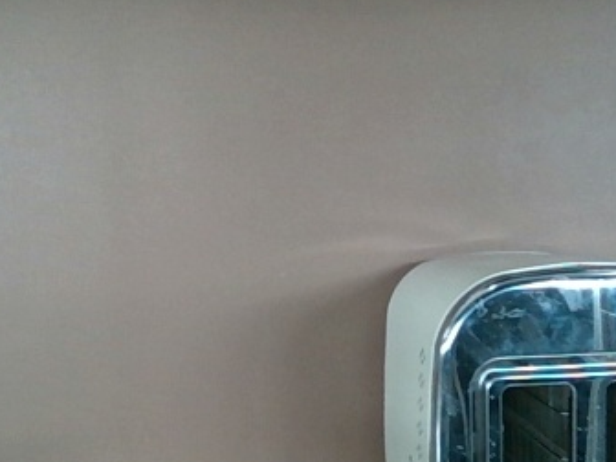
Prompt: How far off is the spot at (228, 21) from whoever took this picture in cm? Reply in plain English.
Response: The depth is 51.8 cm.

Prompt: What is the distance between the camera and the spot at (472, 94) in cm? Reply in plain English.
Response: Maybe 52.8 cm.

Prompt: Measure the spot at (552, 446) to the spot at (154, 409), straight line. Answer in cm. Reply in plain English.
Response: Straight line: 28.4 cm.

